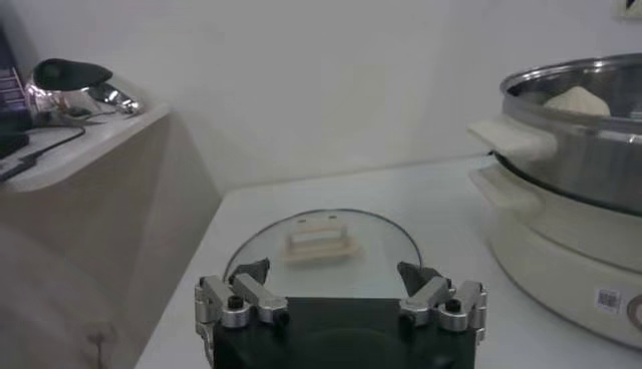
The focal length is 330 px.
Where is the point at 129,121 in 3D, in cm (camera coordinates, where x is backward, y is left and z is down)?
(-55.4, 32.6, -10.8)

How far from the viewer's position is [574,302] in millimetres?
319

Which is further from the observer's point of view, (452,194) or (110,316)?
(110,316)

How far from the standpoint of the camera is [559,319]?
343mm

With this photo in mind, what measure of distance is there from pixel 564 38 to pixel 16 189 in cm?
86.5

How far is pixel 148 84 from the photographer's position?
64.0 centimetres

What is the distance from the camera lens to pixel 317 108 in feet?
2.17

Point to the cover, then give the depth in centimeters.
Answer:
[321,241], 45.8 centimeters

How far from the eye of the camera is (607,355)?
1.005ft

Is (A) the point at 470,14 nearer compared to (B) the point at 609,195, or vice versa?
(B) the point at 609,195

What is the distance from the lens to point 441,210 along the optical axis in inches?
21.65

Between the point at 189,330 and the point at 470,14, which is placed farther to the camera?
the point at 470,14

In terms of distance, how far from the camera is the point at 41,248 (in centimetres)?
82.1

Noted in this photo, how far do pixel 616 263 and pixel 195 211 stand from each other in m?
0.74

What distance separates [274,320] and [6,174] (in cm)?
41.0

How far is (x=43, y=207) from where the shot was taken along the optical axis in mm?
765

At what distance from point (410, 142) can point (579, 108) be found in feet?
1.10

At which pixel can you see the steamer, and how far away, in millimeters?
(572, 150), 268 millimeters

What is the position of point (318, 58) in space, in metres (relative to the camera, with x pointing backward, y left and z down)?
(-0.620, 0.008, -0.239)
